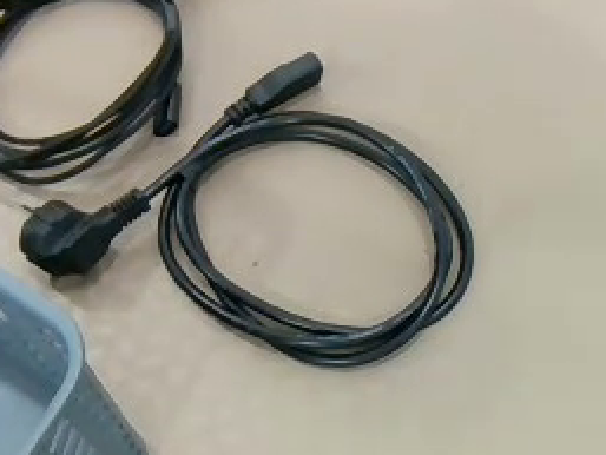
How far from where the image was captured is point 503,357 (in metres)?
0.404

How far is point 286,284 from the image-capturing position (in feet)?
1.426

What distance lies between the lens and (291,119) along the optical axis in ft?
1.545

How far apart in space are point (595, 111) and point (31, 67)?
13.81 inches

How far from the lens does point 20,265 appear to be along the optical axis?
0.459 meters

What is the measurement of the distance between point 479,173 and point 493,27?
0.362 feet

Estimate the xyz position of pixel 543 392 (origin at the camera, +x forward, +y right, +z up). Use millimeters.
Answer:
(393, 115, -79)

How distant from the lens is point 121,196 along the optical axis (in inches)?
18.60

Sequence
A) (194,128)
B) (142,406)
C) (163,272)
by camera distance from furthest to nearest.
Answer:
(194,128) > (163,272) > (142,406)

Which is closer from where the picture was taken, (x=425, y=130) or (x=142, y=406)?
(x=142, y=406)

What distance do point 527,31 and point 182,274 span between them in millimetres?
255

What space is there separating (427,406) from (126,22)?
1.038ft

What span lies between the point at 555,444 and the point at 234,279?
7.16 inches

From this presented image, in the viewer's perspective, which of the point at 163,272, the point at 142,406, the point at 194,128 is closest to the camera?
the point at 142,406

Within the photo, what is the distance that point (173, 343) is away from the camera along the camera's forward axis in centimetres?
42.6

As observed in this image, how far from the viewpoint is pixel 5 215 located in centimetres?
47.6

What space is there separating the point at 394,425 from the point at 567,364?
3.57 inches

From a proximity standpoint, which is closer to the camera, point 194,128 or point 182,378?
point 182,378

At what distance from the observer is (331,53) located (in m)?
0.509

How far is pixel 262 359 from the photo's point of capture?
0.416 metres

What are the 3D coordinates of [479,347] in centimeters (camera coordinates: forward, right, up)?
(40.8, 8.6, -5.9)

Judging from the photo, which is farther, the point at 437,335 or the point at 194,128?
the point at 194,128

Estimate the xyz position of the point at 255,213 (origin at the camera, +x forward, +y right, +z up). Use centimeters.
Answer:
(45.7, -2.6, 0.8)
